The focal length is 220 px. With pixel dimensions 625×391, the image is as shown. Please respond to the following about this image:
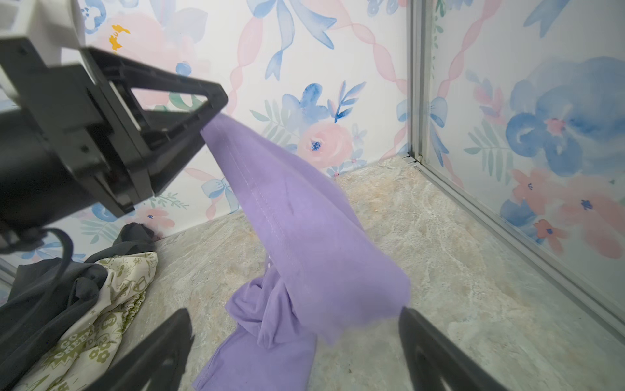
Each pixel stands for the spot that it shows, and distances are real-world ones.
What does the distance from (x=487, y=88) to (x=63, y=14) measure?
515mm

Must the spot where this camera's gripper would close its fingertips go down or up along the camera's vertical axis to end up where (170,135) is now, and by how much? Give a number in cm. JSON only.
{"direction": "up", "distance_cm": 8.5}

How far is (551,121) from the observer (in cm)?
28.5

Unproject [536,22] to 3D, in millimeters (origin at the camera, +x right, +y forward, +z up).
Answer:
(296, 269, 197)

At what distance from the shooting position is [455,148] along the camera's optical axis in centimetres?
47.0

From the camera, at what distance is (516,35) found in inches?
11.62

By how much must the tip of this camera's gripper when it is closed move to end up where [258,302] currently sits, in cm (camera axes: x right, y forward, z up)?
(-6.1, 26.2, -11.3)

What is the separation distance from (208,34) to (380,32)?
1.152 ft

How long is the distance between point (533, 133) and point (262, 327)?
0.463 m

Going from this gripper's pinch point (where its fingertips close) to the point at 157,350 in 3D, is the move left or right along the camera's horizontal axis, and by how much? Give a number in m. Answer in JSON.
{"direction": "left", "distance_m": 0.044}

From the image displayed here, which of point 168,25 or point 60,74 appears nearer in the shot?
point 60,74

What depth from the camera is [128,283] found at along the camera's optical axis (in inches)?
16.88

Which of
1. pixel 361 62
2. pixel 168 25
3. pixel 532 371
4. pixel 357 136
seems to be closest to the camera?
pixel 532 371

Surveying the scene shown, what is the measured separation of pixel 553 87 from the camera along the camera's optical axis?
0.272 m

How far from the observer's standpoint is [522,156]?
334 mm

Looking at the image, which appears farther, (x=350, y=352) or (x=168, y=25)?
(x=168, y=25)

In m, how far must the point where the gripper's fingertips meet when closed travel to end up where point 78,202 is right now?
0.135

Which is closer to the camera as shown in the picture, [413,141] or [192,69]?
[192,69]

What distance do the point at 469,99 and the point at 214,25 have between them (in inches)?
19.47

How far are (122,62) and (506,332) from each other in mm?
424

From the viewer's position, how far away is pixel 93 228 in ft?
1.989

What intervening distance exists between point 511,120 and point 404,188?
193 millimetres

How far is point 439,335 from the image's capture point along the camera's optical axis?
0.237 feet

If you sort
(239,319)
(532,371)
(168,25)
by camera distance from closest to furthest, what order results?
(532,371), (239,319), (168,25)

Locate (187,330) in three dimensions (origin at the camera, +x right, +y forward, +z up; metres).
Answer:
(-0.045, 0.090, -0.053)

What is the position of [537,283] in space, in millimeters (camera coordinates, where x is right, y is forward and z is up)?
(305, 275, -105)

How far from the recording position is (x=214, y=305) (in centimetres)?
39.8
